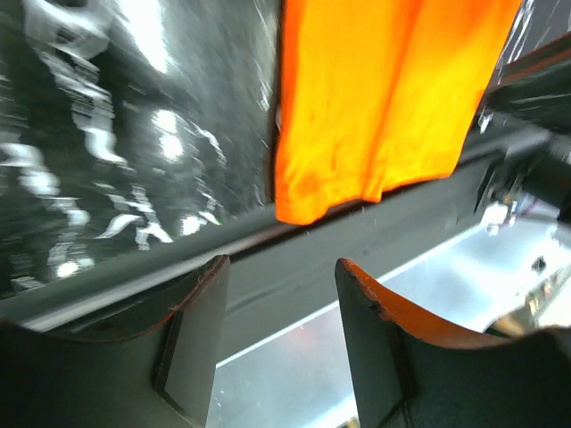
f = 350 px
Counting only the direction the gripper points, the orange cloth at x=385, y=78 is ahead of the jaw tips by 152mm.
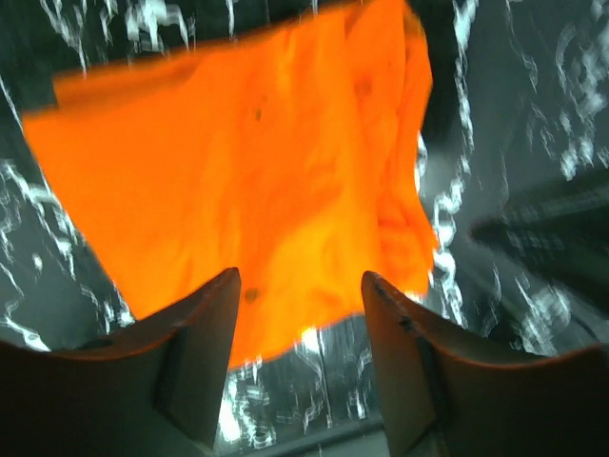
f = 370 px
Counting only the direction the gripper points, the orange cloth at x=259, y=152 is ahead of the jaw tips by 95mm.
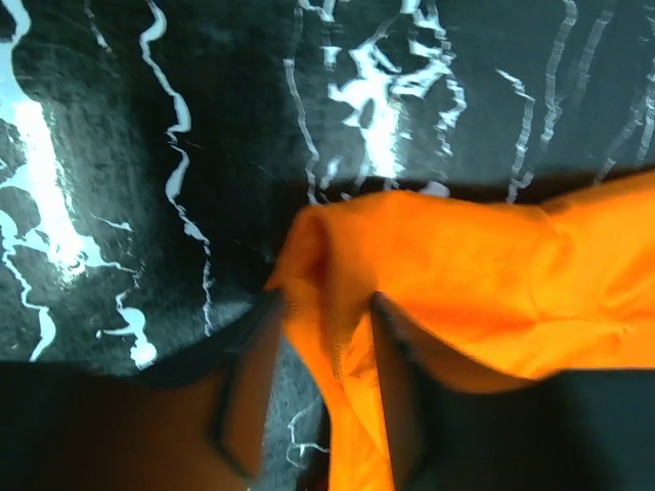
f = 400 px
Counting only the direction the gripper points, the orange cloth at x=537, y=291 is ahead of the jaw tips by 23mm.
